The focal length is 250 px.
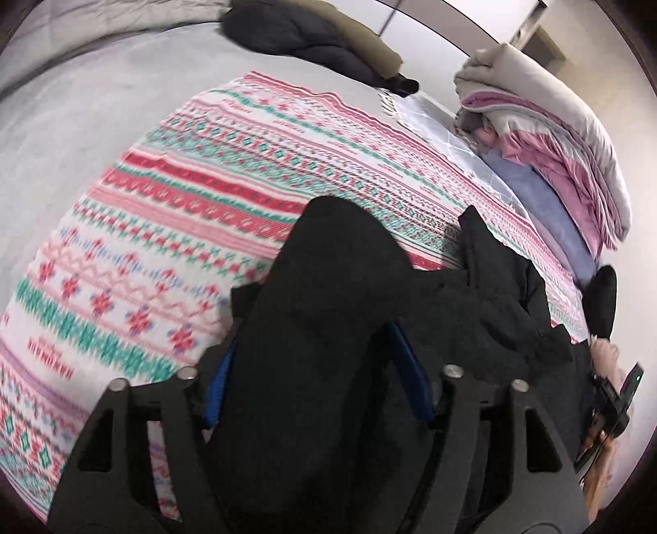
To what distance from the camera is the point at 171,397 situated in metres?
0.06

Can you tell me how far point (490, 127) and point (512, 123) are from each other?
2.83 inches

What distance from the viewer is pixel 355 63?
1.614ft

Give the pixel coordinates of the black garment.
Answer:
(329, 288)

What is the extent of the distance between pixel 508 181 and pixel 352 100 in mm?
490

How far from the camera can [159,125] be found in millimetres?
176

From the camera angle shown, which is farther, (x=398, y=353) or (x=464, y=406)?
(x=398, y=353)

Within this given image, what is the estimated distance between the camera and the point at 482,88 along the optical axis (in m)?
0.45

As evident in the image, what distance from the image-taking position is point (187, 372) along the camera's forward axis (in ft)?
0.25

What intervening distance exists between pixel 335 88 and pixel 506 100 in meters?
0.46

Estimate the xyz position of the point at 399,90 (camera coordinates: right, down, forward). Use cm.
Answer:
(22.3, -49.5, 55.4)

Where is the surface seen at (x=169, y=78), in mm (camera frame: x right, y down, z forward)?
(-202, -254, 222)

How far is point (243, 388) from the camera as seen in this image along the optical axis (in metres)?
0.09

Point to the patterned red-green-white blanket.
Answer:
(197, 197)

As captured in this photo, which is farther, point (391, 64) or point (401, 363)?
point (391, 64)

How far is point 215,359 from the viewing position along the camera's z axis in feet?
0.29

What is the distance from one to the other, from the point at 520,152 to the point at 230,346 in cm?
72.2

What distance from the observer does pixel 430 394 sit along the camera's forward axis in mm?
70

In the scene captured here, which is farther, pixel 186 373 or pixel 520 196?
pixel 520 196
